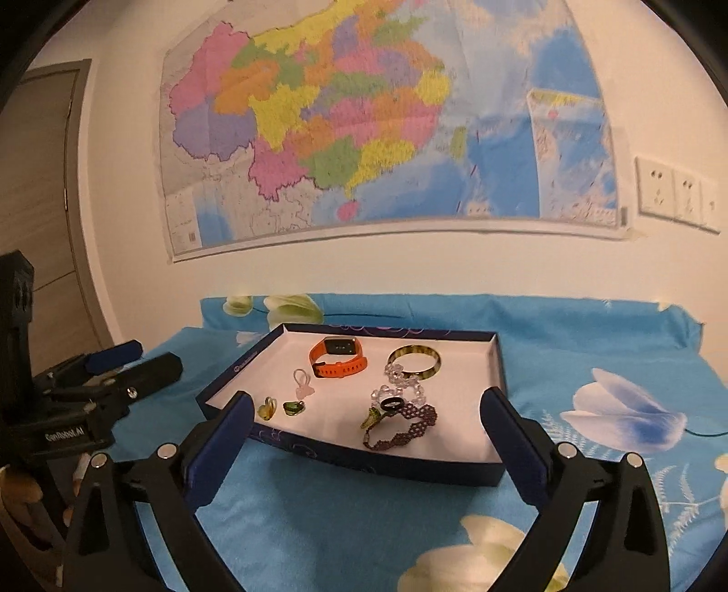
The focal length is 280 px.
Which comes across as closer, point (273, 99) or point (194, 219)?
point (273, 99)

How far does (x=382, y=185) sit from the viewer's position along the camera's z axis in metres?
0.363

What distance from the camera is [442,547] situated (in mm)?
126

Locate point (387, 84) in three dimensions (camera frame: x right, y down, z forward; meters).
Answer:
(0.030, -0.321, 0.291)

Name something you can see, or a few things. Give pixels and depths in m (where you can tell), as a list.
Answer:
- wooden door (41,182)
- dark bead bracelet (403,426)
- tray (364,460): 0.185 m

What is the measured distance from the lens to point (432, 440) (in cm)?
21.5

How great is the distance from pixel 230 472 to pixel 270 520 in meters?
0.065

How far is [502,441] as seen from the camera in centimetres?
8.4

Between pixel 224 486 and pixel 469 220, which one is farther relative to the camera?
pixel 469 220

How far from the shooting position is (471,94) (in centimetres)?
26.5

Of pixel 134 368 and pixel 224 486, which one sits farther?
pixel 224 486

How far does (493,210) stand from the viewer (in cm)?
32.7

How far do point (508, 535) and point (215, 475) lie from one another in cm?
17.5

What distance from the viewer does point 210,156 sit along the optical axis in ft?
1.408

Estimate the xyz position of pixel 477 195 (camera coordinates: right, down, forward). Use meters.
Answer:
(0.148, -0.159, 0.326)

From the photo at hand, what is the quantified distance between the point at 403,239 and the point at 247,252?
0.973ft

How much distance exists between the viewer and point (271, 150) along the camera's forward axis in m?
0.387

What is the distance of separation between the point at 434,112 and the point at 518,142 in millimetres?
118
